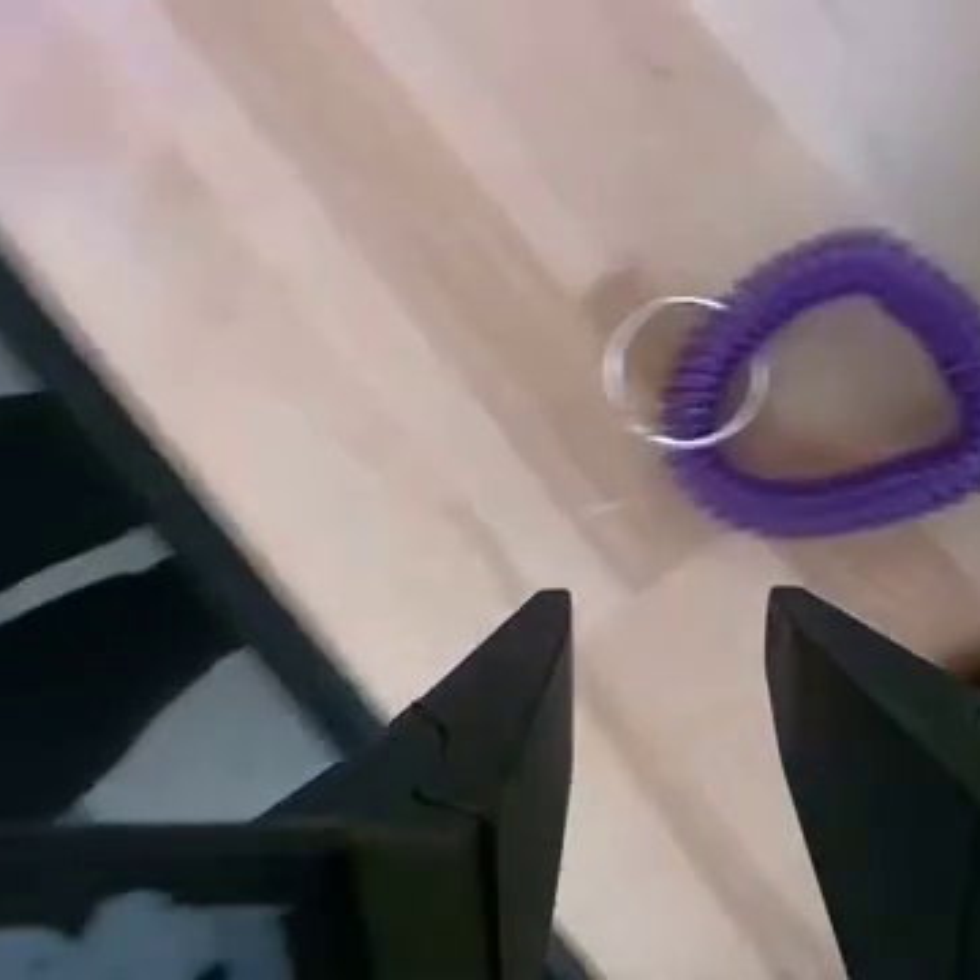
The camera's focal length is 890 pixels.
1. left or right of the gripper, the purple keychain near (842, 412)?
Right, that's it.
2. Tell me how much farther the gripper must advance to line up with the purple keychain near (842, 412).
1.5 inches from the fingertips.
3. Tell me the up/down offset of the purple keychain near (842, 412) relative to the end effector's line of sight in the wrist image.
The purple keychain near (842, 412) is 0.7 inches up.
